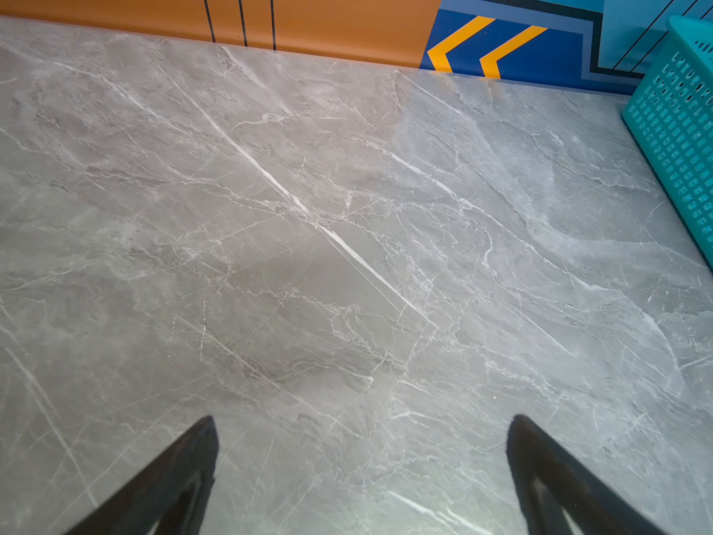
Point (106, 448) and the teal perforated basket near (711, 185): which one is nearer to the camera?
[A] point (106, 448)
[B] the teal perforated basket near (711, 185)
A
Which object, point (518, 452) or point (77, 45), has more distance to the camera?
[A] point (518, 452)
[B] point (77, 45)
B
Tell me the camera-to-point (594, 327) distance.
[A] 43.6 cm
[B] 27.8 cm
B
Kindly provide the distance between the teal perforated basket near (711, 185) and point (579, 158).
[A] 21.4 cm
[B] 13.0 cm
B
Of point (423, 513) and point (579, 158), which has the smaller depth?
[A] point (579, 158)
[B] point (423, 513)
B
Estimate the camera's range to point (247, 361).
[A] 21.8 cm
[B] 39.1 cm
A
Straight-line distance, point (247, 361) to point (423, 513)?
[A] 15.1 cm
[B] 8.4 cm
A
